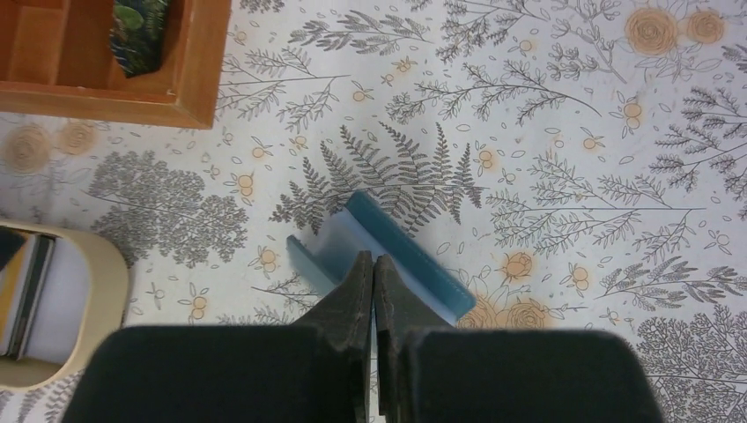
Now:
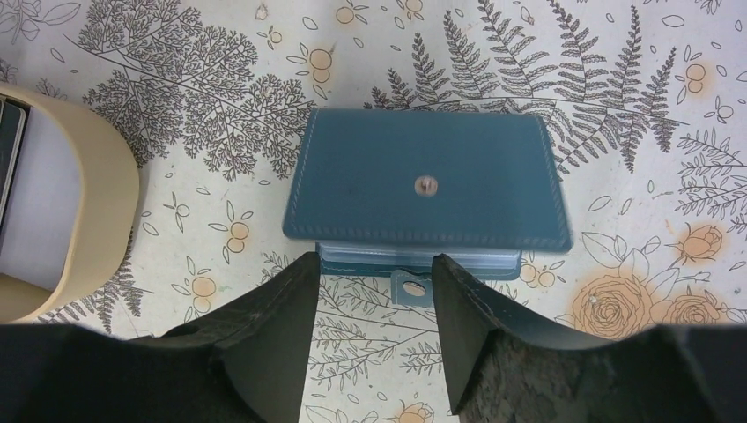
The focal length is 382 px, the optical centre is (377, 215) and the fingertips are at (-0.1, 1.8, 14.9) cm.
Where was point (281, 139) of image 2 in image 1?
[224, 236]
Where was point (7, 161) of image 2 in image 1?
[39, 275]
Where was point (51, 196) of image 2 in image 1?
[67, 296]
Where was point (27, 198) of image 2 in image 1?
[51, 299]
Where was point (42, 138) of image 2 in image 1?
[63, 257]
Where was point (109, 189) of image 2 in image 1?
[108, 284]
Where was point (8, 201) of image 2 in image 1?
[38, 303]
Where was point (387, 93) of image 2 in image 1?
[290, 196]
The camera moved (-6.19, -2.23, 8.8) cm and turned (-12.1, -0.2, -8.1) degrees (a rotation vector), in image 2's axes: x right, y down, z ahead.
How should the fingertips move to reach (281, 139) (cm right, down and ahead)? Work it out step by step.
Match in image 1: (224, 236)
Lens distortion: small
With the camera's turn undone = (224, 236) rotated by (12.1, 0.2, 8.1) degrees = (227, 133)
Parallax in x = 227 − 281 = -54 px
Pixels from centre = 227 − 377 = -150 px
Depth = (focal length × move right − pixels from centre × move ahead) / parallax = (382 × (-6.19) − (-150) × 8.8) / (-54) = (-2364.58 − (-1320)) / (-54) = -1044.58 / (-54) = 19.3 cm
Right of the camera = (x − centre x) × depth / focal length = (281 − 377) × 19.3 / 382 = -4.9 cm
Down from the camera = (y − centre y) × depth / focal length = (139 − 215) × 19.3 / 382 = -3.8 cm
Offset = (right, down, depth) − fingertips = (-4.9, -3.8, 19.3) − (-0.1, 1.8, 14.9) = (-4.8, -5.6, 4.4) cm
Would the fingertips close on that exact spot? no
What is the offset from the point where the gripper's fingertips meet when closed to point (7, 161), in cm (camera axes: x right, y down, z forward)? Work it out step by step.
Match in image 1: (39, 275)
Lens distortion: small
With the camera's turn undone = (39, 275) rotated by (12.1, 0.2, 8.1) degrees = (41, 146)
Parallax in x = 41 − 7 = 34 px
Pixels from centre = 41 − 377 = -336 px
Depth = (focal length × move right − pixels from centre × move ahead) / parallax = (382 × (-6.19) − (-336) × 8.8) / 34 = (-2364.58 − (-2956.8)) / 34 = 592.22 / 34 = 17.4 cm
Right of the camera ≈ -17.0 cm
Down from the camera ≈ -2.5 cm
Offset = (right, down, depth) − fingertips = (-17.0, -2.5, 17.4) − (-0.1, 1.8, 14.9) = (-16.9, -4.3, 2.5) cm
Would the fingertips close on that exact spot? no
